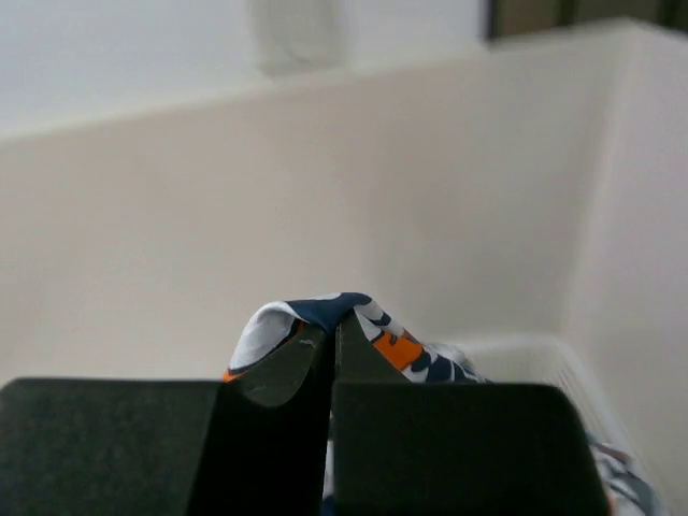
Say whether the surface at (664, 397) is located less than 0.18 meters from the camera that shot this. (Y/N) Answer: N
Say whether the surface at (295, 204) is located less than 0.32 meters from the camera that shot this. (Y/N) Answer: N
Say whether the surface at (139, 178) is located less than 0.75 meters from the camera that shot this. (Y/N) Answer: Y
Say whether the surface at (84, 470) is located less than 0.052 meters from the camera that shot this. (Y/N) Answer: Y
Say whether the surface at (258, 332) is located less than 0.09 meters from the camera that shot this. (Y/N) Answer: N
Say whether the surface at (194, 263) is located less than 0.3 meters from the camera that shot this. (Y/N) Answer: N
